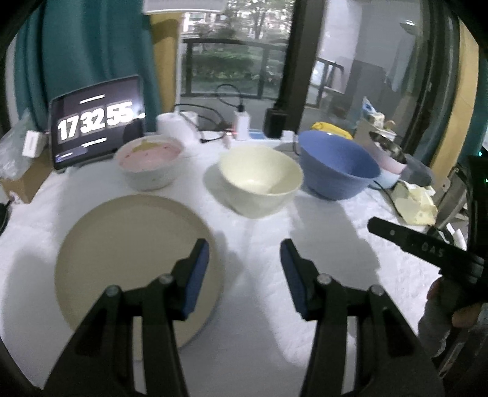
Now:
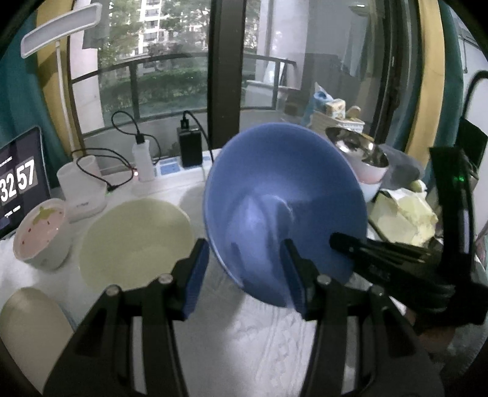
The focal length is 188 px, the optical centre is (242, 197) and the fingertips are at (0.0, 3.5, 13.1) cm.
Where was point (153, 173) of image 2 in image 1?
[246, 136]
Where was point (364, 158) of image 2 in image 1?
[390, 156]
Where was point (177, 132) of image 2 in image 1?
[267, 112]
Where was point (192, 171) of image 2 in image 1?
[275, 141]
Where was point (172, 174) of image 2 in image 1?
[260, 140]
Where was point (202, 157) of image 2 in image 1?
[281, 133]
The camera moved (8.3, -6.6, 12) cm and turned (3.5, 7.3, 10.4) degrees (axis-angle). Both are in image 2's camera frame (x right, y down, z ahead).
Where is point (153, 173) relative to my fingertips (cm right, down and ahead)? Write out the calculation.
Same point in image 1: (246, 136)
Lens distortion: too large to triangulate
Estimated depth ≈ 28.1 cm
Right of the camera ≈ -14.5 cm
Down from the camera ≈ -4.0 cm
From the fingertips = (right, down, depth) - fingertips = (-14.5, -4.0, 28.1) - (0.0, 3.5, 13.1) = (-14.5, -7.5, 15.0) cm
Would closing now pinch that exact spot? no
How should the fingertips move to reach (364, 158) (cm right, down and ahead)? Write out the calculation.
Same point in image 1: (390, 156)
Lens distortion: too large to triangulate
Estimated depth ≈ 25.7 cm
Right of the camera ≈ 20.0 cm
Down from the camera ≈ -6.4 cm
From the fingertips = (right, down, depth) - fingertips = (20.0, -6.4, 25.7) - (0.0, 3.5, 13.1) = (20.0, -9.9, 12.6) cm
Would closing now pinch that exact spot? no
